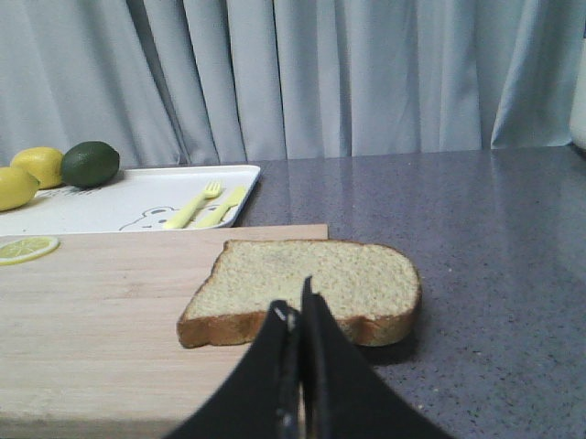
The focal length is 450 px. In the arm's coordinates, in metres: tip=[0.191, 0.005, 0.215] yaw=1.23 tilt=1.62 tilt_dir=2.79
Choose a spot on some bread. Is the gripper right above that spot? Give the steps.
Bread: at (369, 283)
Spot straight below the gripper: below the picture
Offset right in the picture ≈ 0.041 m
Offset up in the picture ≈ 0.158 m
Picture right, in the arm's axes = (cos(yaw), sin(yaw)) = (cos(1.23), sin(1.23)) = (0.334, 0.942)
Picture up, in the arm's axes = (-sin(yaw), cos(yaw)) = (-0.942, 0.334)
Move = offset right × picture right + offset up × picture up = 0.041 × (0.334, 0.942) + 0.158 × (-0.942, 0.334) = (-0.135, 0.091) m
Target = tip + move = (0.191, 0.005) + (-0.135, 0.091) = (0.056, 0.096) m
Length of the move = √((-0.135)² + 0.091²) = 0.163 m
Lined up (within 0.02 m)? 0.163 ≥ 0.02, so no
